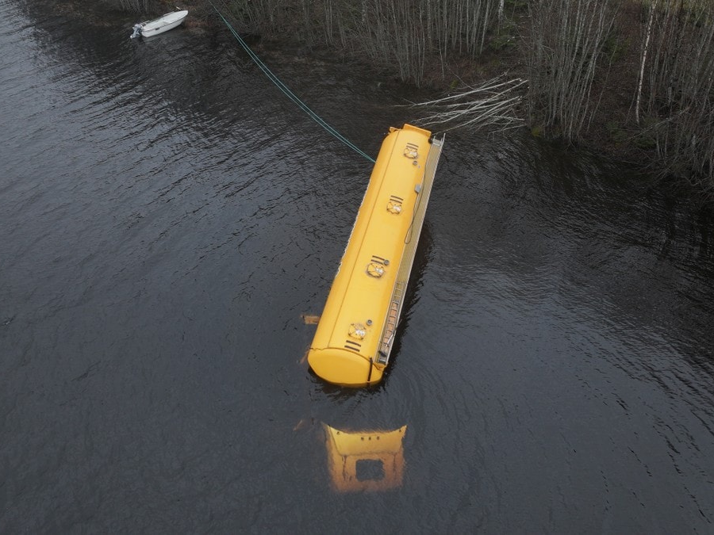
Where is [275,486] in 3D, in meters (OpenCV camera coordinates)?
(-2.36, 6.34, 17.99)

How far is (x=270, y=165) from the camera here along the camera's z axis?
3233 cm

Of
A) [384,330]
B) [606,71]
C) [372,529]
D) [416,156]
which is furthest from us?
[606,71]

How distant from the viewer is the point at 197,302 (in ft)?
79.2

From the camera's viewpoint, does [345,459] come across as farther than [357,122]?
No

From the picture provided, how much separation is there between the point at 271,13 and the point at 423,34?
1375 cm

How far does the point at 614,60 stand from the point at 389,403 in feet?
80.0

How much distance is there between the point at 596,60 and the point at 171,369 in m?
26.8

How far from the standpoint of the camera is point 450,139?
1340 inches

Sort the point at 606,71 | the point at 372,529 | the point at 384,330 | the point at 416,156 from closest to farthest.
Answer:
the point at 372,529
the point at 384,330
the point at 416,156
the point at 606,71

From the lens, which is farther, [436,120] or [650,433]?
[436,120]

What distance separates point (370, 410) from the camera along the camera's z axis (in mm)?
19930

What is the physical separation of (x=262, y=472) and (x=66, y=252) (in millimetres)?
14764

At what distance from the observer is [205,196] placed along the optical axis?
99.1 feet

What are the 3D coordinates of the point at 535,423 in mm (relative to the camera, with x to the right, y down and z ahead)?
(5554, 4867, 19723)

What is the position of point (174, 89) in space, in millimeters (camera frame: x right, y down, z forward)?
(-11978, -11733, 40565)

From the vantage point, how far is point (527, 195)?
1174 inches

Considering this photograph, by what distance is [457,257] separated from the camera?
2610 centimetres

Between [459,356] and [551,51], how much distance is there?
1793cm

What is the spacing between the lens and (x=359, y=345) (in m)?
19.1

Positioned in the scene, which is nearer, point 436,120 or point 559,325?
point 559,325

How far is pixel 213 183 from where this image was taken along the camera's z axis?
102 ft

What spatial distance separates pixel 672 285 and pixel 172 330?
19149mm
